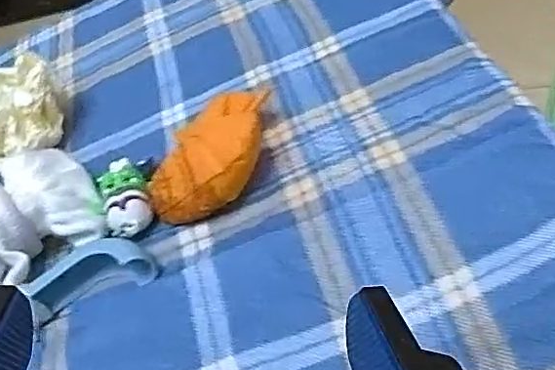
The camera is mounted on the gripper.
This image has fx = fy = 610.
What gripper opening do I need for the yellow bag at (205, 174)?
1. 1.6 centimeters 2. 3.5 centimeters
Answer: 2.
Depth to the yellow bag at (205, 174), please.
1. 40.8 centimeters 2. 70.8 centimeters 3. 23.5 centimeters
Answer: 3.
